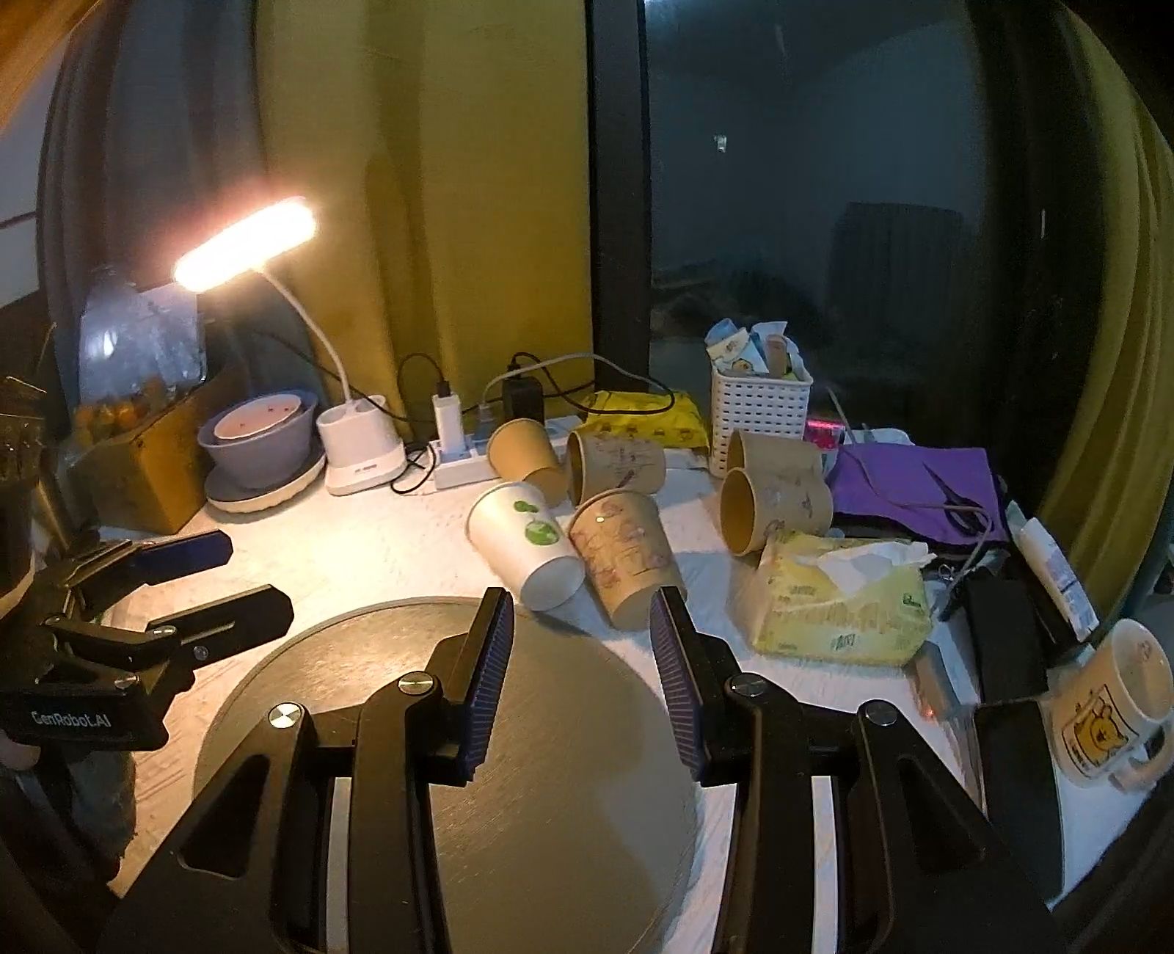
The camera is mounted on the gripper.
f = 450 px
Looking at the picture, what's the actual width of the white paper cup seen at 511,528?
About 2.2 inches, judging by the image.
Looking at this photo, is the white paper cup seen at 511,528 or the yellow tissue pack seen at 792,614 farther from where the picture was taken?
The white paper cup, by depth.
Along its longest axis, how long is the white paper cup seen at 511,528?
Somewhere around 3.9 inches.
